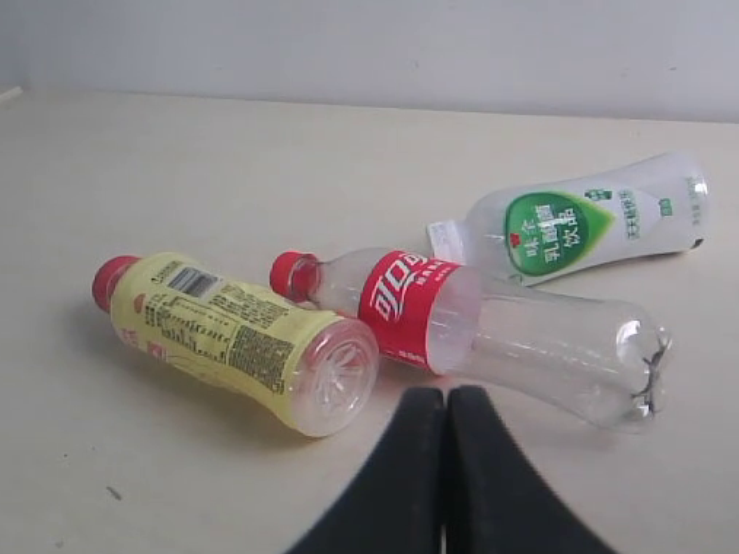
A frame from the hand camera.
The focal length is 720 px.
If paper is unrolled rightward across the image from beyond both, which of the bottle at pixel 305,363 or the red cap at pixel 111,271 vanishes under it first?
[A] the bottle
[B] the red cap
B
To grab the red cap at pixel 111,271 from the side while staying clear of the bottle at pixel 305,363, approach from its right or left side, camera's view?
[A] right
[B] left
B
